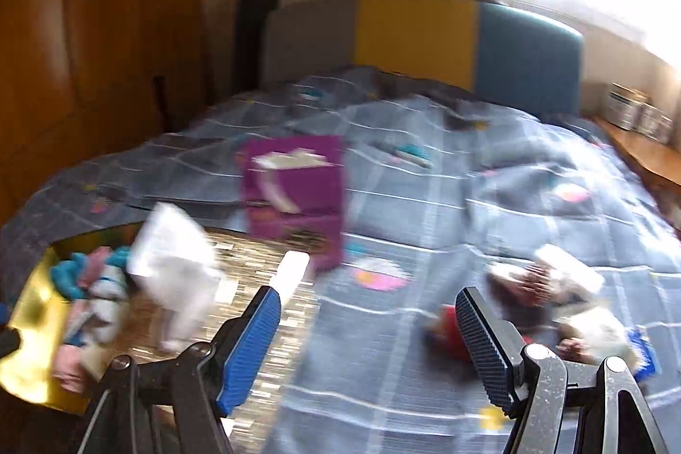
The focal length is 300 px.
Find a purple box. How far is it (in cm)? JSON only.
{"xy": [309, 194], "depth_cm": 27.2}
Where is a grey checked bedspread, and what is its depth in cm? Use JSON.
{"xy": [378, 418], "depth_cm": 20.6}
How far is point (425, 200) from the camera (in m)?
0.462
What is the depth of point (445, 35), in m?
0.771
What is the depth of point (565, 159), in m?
0.492
